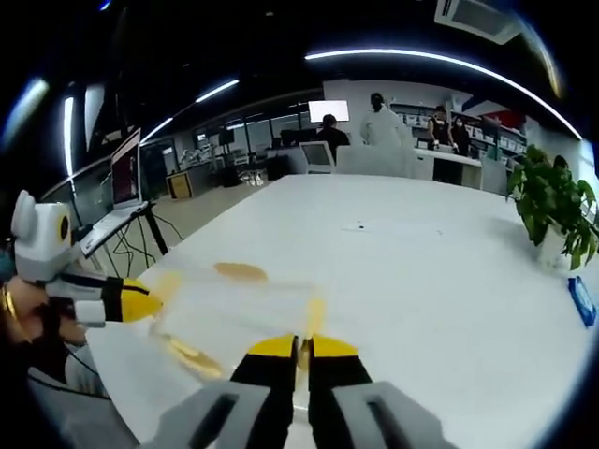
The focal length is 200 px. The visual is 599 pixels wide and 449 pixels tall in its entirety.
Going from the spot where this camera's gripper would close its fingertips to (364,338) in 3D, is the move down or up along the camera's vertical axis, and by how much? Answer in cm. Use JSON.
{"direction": "down", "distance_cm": 7.3}

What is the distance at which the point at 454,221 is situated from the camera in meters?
0.453

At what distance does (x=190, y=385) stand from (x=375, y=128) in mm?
2104

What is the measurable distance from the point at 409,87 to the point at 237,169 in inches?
158.73

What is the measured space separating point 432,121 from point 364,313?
11.731 ft

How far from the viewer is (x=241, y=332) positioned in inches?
9.84

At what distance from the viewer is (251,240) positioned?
0.480 m

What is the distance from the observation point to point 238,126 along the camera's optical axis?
413.4 centimetres

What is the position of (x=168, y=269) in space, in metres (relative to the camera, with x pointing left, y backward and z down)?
(0.327, -0.407, 0.077)

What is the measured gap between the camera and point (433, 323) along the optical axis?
0.701 feet

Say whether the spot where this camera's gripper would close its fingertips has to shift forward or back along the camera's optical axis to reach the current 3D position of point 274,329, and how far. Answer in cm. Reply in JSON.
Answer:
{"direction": "forward", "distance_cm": 12.5}

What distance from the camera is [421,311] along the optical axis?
236 millimetres

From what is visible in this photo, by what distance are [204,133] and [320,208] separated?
5430mm

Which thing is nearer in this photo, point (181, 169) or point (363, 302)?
point (363, 302)

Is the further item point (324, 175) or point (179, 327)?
point (324, 175)

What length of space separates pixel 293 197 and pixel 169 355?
2.108 feet

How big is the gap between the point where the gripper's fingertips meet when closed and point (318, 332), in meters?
0.134

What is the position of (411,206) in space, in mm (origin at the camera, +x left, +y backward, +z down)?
(-361, -565, -106)

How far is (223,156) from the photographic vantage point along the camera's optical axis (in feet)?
13.549

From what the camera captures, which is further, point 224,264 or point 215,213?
point 215,213

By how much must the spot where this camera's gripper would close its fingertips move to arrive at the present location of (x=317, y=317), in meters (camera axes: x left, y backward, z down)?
(-0.013, -0.136, 0.056)

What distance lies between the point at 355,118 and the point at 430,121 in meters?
1.474

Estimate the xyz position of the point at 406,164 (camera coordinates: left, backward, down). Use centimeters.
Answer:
(-54.1, -84.9, -38.1)

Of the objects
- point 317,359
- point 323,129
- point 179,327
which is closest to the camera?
point 317,359

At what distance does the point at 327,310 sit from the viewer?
273 mm

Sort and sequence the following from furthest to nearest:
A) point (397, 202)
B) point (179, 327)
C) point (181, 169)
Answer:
point (181, 169)
point (397, 202)
point (179, 327)

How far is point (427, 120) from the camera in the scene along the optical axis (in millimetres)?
2617
